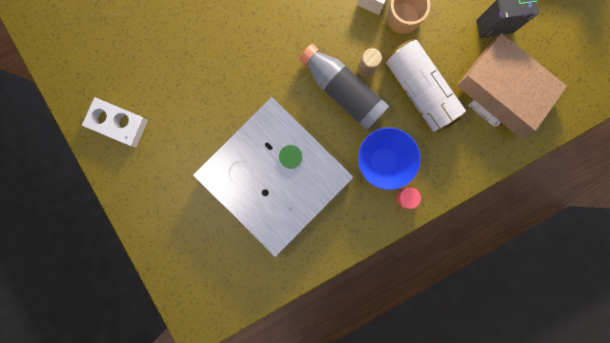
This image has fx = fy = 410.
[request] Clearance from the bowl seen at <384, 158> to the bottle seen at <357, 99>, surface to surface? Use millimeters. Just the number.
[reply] 11
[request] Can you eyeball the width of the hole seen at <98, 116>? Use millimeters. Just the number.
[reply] 23
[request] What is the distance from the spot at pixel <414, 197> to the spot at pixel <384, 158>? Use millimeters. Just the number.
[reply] 73
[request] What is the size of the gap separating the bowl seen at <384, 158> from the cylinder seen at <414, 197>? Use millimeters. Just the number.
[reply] 16
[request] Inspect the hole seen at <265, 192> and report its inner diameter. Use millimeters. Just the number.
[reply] 10
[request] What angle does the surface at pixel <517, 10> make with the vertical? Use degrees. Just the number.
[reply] 90
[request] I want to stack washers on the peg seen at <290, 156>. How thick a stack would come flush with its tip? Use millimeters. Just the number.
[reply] 6
